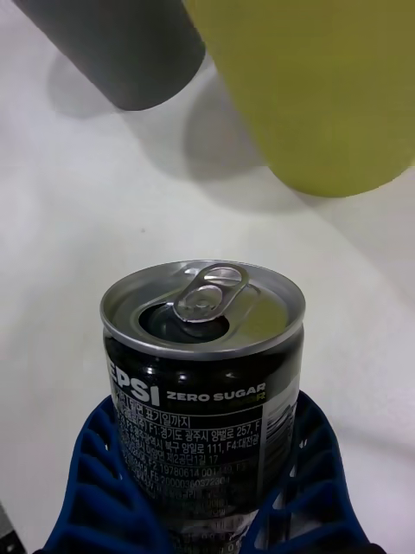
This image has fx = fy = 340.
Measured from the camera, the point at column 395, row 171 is 28.9cm away.
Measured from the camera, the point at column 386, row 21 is 15.4cm away.
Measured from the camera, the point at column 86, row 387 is 34.7cm away.
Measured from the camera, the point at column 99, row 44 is 34.9cm away.
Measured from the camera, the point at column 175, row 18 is 36.0cm away.
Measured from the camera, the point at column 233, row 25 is 17.0cm away.
